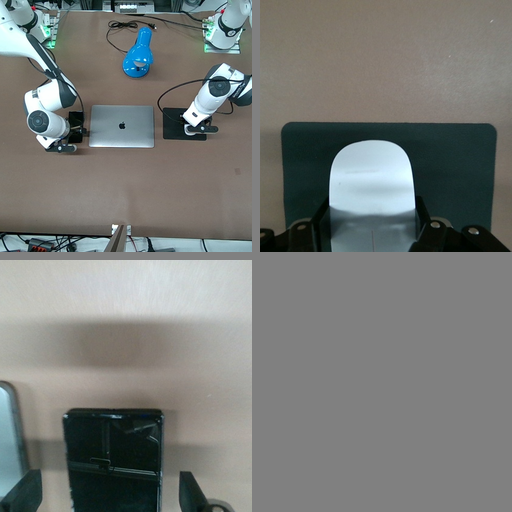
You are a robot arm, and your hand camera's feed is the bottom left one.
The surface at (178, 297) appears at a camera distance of 14.4 centimeters.
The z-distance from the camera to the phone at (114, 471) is 17.0 centimeters.
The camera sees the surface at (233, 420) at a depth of 16.3 centimeters.
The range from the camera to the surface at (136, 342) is 15.3 centimeters.
